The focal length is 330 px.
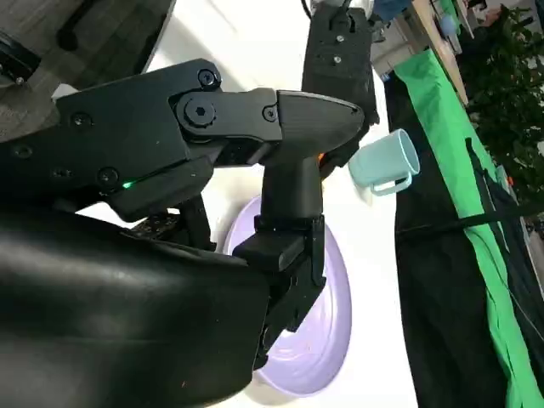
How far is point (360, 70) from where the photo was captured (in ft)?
0.810

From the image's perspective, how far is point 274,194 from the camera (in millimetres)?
145

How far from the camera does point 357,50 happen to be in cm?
25.6

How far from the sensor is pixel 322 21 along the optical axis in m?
0.265

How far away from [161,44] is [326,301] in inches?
13.07

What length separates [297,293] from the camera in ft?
0.373

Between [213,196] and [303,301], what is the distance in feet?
0.710

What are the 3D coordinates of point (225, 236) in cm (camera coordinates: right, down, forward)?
(-4.3, 2.7, 31.1)

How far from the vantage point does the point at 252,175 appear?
36.8cm

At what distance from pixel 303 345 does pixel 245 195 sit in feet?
0.547

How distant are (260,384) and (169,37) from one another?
34.8 centimetres

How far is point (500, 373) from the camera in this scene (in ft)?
2.068

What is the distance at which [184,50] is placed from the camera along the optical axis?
352 millimetres

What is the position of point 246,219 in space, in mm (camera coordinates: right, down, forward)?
(-25, 12, 328)

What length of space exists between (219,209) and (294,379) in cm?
17.4

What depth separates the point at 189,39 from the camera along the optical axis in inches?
14.26

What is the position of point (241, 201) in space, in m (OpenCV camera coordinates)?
(-0.031, -0.007, 0.343)
